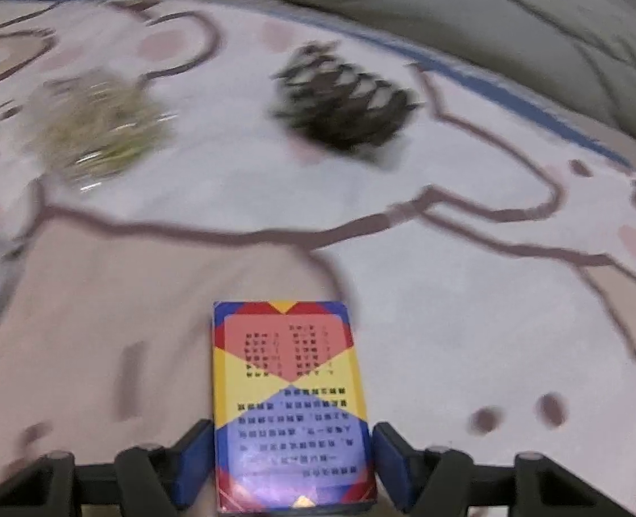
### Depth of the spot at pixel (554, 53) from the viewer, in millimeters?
455

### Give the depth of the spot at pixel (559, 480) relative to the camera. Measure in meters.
0.071

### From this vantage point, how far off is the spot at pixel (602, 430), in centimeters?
18.8

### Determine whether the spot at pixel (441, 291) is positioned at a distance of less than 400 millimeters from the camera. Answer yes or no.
yes

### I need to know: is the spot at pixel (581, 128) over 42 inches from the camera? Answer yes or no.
no

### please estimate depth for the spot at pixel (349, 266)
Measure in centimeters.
22.7

